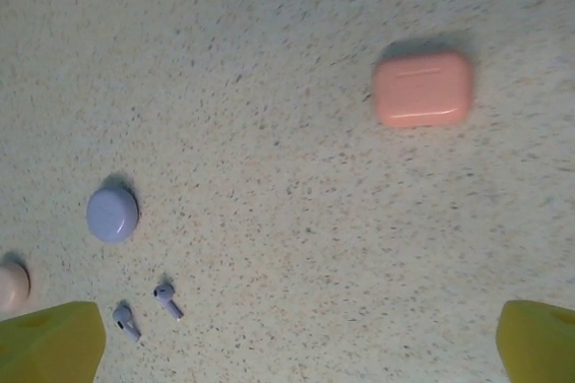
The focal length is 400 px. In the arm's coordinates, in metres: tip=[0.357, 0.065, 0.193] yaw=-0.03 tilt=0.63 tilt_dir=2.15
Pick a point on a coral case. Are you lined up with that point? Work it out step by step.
Coral case: at (423, 88)
Going straight down, the gripper lands at: (405, 238)
Offset right in the image: about 0.016 m
Offset up in the image: about 0.091 m
Image right, in the arm's axes = (cos(yaw), sin(yaw)) = (cos(-0.03), sin(-0.03)) = (1.000, -0.030)
Image up, in the arm's axes = (-sin(yaw), cos(yaw)) = (0.030, 1.000)
Move = offset right * image right + offset up * image up = 0.016 * (1.000, -0.030) + 0.091 * (0.030, 1.000) = (0.019, 0.091) m
New position = tip + move = (0.357, 0.065) + (0.019, 0.091) = (0.376, 0.156) m
Length of the move = sqrt(0.019^2 + 0.091^2) = 0.093 m
Lined up (within 0.02 m)? 0.093 >= 0.02, so no
